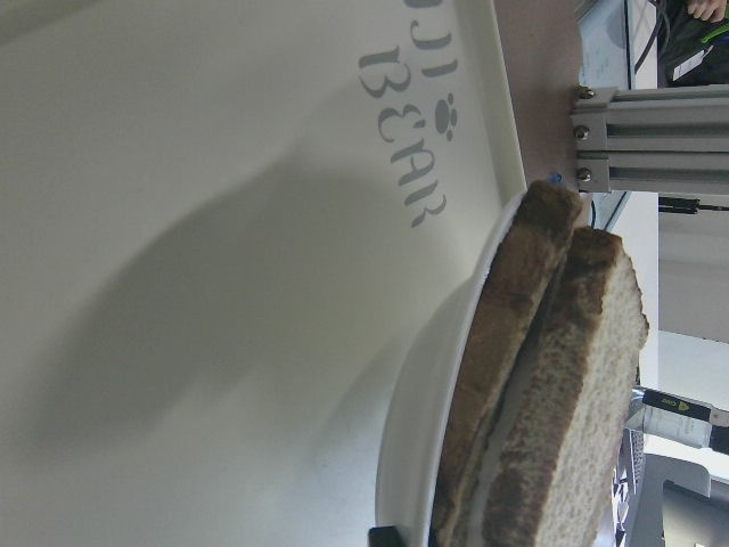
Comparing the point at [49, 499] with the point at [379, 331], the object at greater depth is the point at [379, 331].
